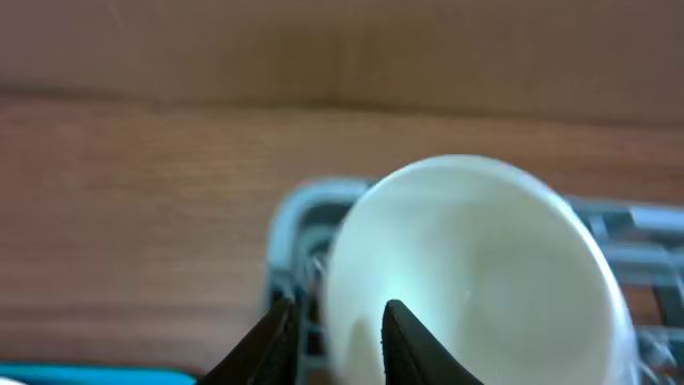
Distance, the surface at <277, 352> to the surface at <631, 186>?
approx. 0.327 m

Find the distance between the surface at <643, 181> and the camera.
approx. 0.283 m

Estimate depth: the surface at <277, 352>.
approx. 0.073 m

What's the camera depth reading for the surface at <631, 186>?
approx. 0.280 m

